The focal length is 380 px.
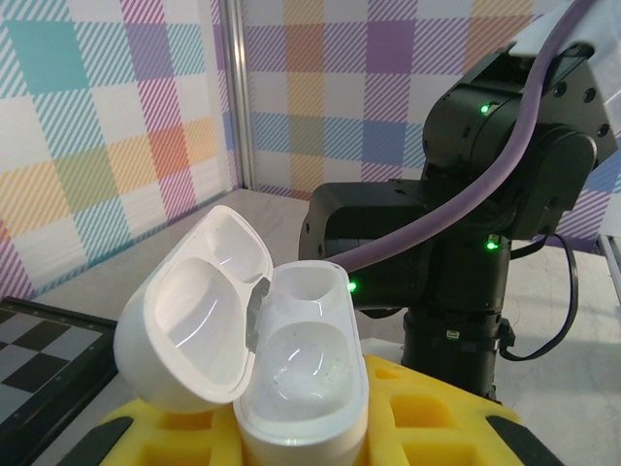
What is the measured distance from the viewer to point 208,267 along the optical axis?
72mm

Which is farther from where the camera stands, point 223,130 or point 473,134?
point 223,130

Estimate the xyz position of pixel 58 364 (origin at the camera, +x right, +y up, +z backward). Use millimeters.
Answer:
(-235, -124, -359)

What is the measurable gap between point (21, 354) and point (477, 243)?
16.68 inches

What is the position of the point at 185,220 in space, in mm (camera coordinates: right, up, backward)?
(-234, 26, -747)

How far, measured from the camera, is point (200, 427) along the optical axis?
63 millimetres

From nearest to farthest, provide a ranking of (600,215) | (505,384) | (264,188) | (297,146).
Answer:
(505,384) < (600,215) < (297,146) < (264,188)

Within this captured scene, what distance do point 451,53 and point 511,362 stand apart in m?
0.512

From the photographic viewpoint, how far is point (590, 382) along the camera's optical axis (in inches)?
14.80

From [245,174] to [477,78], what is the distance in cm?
76.2

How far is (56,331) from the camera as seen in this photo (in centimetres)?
39.9

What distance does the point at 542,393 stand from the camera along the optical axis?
36.6 centimetres

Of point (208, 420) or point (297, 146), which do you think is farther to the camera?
point (297, 146)

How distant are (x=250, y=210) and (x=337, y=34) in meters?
0.379

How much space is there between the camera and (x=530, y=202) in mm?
177

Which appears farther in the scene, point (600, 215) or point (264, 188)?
point (264, 188)

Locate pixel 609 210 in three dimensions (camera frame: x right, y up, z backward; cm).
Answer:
(51.2, 4.0, -63.3)

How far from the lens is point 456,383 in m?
0.226

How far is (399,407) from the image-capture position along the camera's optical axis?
68mm

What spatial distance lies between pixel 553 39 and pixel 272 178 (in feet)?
2.551

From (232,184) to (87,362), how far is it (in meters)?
0.617

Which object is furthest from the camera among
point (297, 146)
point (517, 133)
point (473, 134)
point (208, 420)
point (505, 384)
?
point (297, 146)

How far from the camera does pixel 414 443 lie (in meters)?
0.055
